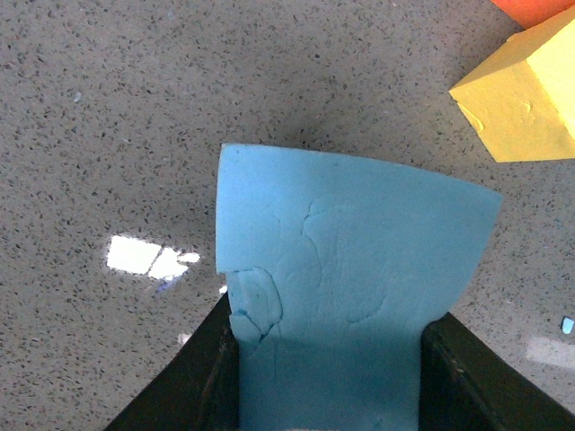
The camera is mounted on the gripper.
[request] Estimate depth: point (284, 128). In metres, please.
[reply] 0.213 m.
[request] distance camera point (184, 203)
In metres, please.
[reply] 0.208 m.
[request] Is point (151, 231) at a shallower depth than point (380, 313)? Return a boolean.
[reply] False
[request] Could you estimate how far point (573, 293) is from the camera? In metres, please.
[reply] 0.254 m.
[request] Using depth, how far is point (380, 313) from point (284, 128)? In metres, please.
[reply] 0.157 m.
[request] How much extra distance from the camera does point (478, 53) have compared with point (120, 20)? In metres, please.
[reply] 0.032 m.
[request] If you measured straight from point (151, 231) to point (573, 293) with a ruler, what would you get? In metres, please.
[reply] 0.291 m.
